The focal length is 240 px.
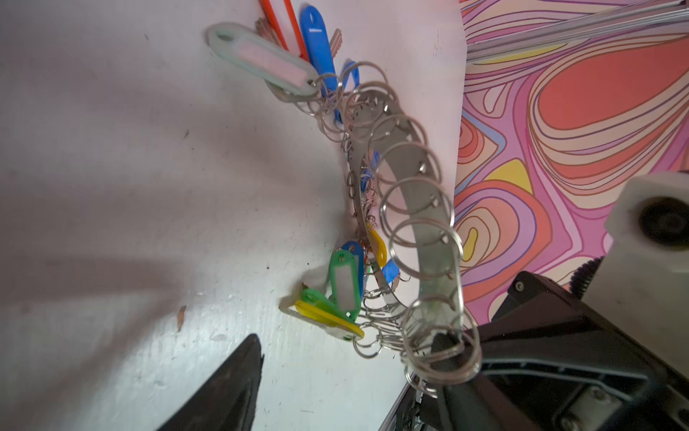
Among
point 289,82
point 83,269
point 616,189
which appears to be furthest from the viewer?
point 616,189

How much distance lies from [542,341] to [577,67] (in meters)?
0.783

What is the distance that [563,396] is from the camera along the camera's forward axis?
114mm

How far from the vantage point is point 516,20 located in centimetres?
59.9

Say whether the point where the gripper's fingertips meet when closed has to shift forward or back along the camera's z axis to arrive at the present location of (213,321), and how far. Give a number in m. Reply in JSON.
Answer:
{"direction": "forward", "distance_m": 0.019}

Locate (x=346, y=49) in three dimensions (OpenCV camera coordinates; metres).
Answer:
(-0.001, -0.117, 0.186)

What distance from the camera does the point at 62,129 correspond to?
0.070 meters

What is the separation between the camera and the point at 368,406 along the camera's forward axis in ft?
0.915

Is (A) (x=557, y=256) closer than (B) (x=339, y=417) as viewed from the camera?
No

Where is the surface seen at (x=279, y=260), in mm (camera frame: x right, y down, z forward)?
(-40, 28, 145)

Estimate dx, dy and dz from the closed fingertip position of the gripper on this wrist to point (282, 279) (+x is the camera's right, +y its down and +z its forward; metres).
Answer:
(-0.039, -0.012, 0.055)

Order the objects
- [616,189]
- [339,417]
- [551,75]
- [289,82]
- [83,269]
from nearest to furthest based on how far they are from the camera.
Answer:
[83,269] → [289,82] → [339,417] → [616,189] → [551,75]

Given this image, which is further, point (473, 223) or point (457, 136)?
point (473, 223)

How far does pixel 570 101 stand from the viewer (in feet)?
1.953

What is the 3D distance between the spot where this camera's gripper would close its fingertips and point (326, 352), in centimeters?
11.8

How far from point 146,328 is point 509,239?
756 millimetres

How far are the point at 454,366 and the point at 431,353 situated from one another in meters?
0.013

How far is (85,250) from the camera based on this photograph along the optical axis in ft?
0.250

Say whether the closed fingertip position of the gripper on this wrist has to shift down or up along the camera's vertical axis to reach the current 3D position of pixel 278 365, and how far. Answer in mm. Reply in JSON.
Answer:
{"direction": "down", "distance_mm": 40}

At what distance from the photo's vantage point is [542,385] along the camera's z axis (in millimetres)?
122

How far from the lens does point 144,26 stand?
84 mm

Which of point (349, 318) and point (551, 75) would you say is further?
point (551, 75)

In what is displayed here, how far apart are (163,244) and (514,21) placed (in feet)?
2.760

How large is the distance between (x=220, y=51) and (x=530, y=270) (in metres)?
0.766

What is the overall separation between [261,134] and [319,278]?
10.3 cm

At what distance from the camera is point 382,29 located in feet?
0.763

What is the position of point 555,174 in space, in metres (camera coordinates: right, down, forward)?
(0.523, -0.086, 0.603)
